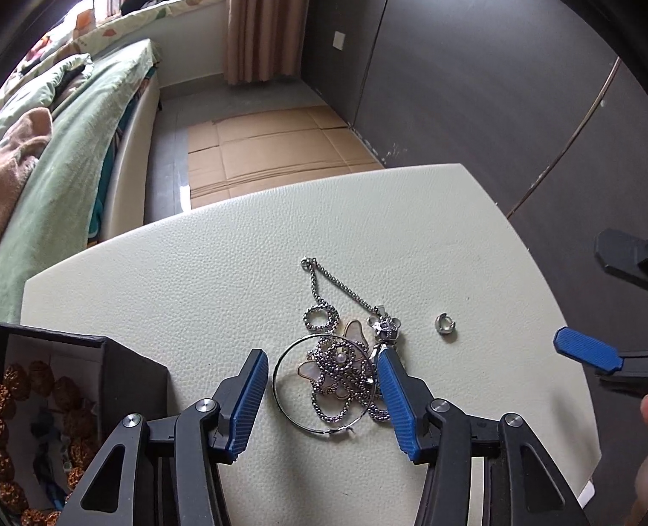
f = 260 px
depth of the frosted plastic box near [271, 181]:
Not in frame.
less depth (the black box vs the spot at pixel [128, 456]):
The spot at pixel [128, 456].
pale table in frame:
True.
